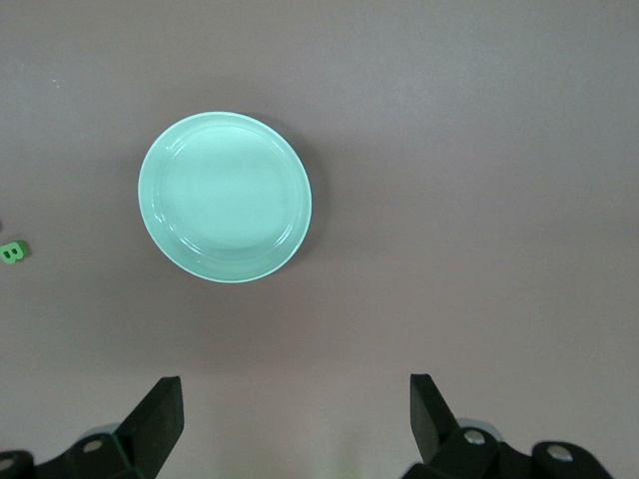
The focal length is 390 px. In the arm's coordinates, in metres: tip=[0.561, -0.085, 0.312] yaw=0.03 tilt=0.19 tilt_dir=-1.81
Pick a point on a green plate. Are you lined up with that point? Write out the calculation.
Green plate: at (227, 196)
Where the gripper would land: (323, 213)
Offset right in the picture ~ -0.113 m
Offset up in the picture ~ 0.022 m
Picture right, in the arm's axes = (cos(yaw), sin(yaw)) = (cos(0.03), sin(0.03)) = (1.000, 0.030)
Picture up, in the arm's axes = (-sin(yaw), cos(yaw)) = (-0.030, 1.000)
Move = offset right * picture right + offset up * picture up = -0.113 * (1.000, 0.030) + 0.022 * (-0.030, 1.000) = (-0.114, 0.019) m
Goal = tip + move = (0.561, -0.085) + (-0.114, 0.019) = (0.447, -0.066) m
Length of the move = sqrt((-0.114)**2 + 0.019**2) = 0.116 m
Lined up (within 0.02 m)? 0.116 >= 0.02, so no
